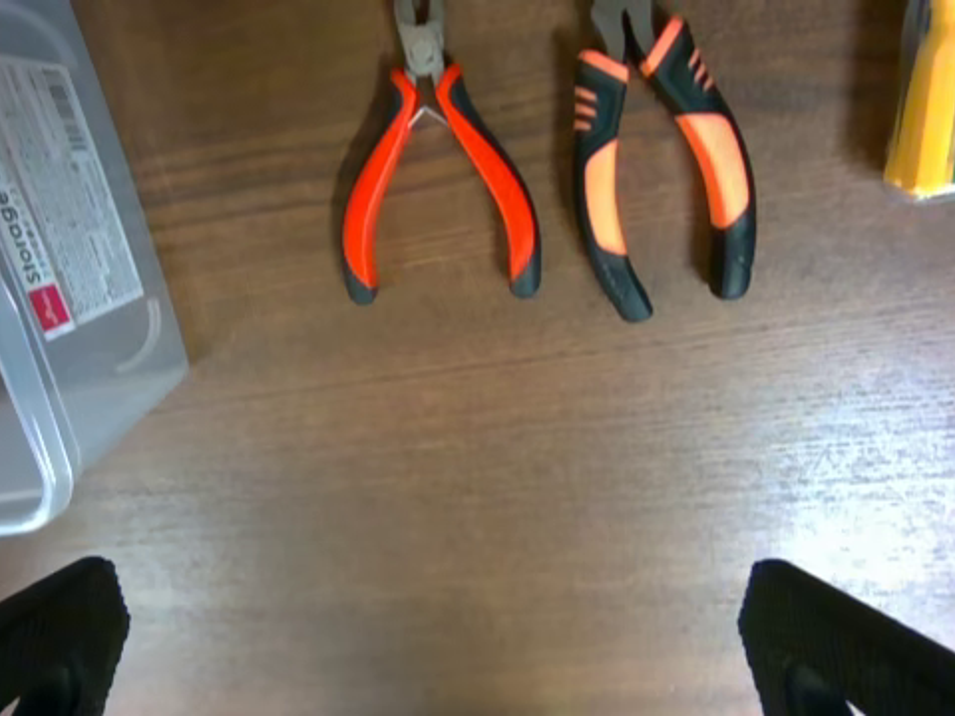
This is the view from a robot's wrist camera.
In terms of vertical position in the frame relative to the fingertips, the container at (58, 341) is further up.
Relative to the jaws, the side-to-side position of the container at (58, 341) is 111 mm to the left.
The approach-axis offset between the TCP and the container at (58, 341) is 103 mm.
